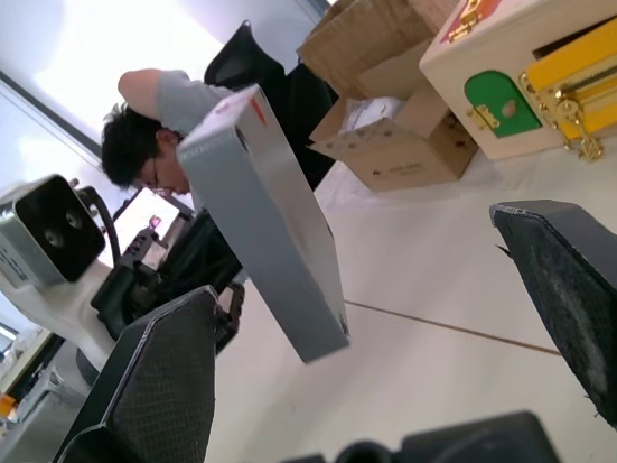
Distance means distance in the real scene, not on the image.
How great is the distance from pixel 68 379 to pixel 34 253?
116mm

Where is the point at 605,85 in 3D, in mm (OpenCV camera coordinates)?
(206, -101, 300)

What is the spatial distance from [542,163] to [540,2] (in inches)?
5.63

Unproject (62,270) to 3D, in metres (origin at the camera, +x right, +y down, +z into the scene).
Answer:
(-0.095, 0.015, 0.170)

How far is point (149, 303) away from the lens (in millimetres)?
180

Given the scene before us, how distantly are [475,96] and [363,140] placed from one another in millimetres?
138

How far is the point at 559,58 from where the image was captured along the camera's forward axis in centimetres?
30.7

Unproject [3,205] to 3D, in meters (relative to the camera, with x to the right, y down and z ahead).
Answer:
(-0.115, -0.010, 0.166)

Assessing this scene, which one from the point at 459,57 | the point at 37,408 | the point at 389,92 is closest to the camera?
the point at 37,408

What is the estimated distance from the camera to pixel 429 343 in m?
0.317

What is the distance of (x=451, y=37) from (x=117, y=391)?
1.325 feet

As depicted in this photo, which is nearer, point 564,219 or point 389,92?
point 564,219

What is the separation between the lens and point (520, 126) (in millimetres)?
384

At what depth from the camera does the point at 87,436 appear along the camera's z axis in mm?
61

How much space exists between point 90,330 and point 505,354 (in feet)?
0.781

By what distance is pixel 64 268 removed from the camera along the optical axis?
171 millimetres

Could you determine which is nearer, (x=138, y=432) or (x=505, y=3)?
(x=138, y=432)

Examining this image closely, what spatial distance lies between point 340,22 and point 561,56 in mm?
313

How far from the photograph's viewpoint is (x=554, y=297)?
0.077 meters

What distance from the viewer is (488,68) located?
0.359m

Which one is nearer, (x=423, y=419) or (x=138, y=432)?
(x=138, y=432)

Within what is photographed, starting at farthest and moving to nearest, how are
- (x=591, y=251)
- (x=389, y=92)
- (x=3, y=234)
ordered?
(x=389, y=92) > (x=3, y=234) > (x=591, y=251)

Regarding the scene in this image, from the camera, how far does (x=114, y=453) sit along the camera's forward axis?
0.206 feet
